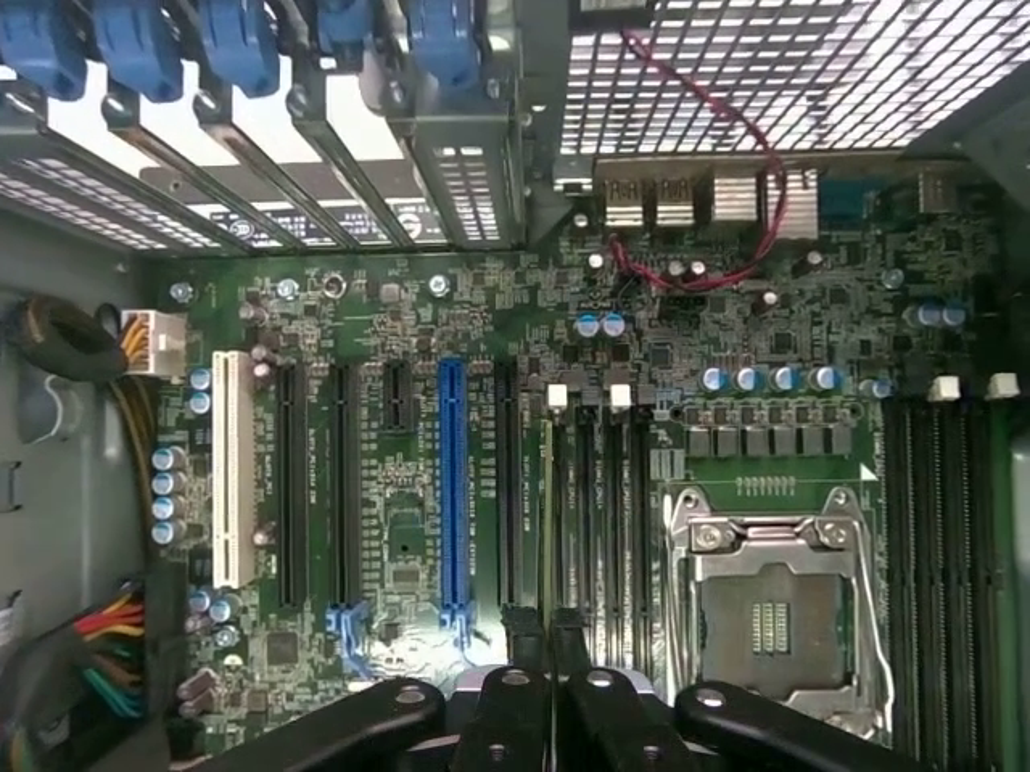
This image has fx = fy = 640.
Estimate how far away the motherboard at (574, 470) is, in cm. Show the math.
Actual size ≈ 27.0 cm
Edge pixels: (162, 478), (887, 464)
Apparent size = sqrt((887 - 162)^2 + (478 - 464)^2) = 725 px
Distance from the camera = focal length * actual size / apparent size = 640 * 27.0 / 725 = 23.8 cm
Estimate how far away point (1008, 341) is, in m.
0.234
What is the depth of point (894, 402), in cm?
23.3
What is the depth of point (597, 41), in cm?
13.9
